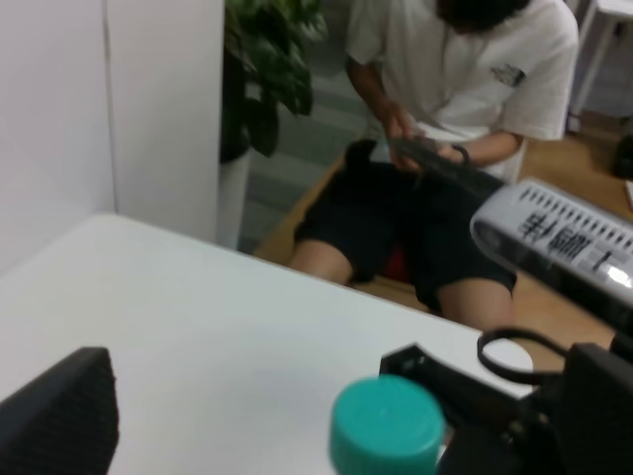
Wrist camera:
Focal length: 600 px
Operator: To grab the teal cap seen at (x=386, y=428), do I steer left or right?
1) right
2) left
Robot: 1
Operator: What depth does the camera see the teal cap seen at (x=386, y=428) at?
1) 14 centimetres
2) 7 centimetres
Robot: 1
